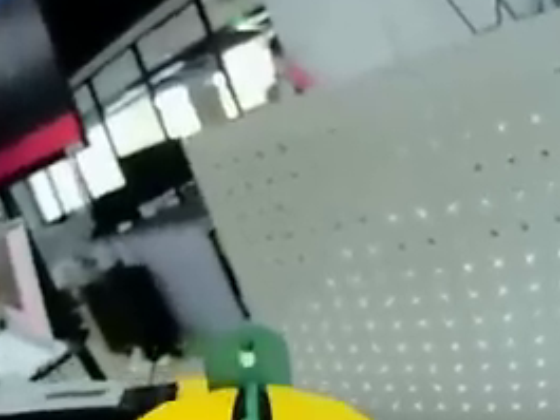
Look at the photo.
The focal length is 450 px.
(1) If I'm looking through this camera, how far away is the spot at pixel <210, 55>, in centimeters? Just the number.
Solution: 393.6
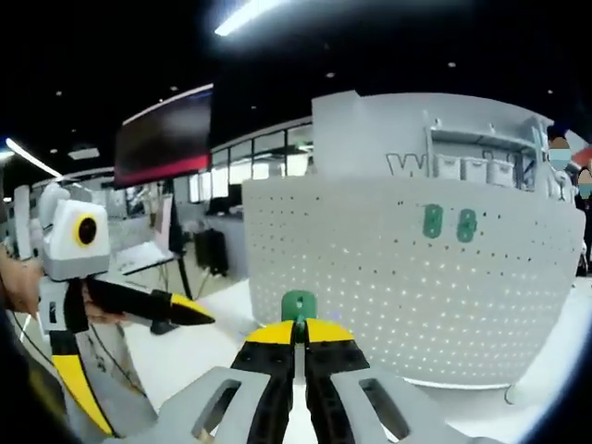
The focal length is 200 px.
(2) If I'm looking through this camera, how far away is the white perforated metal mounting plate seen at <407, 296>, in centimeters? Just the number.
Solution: 24.9
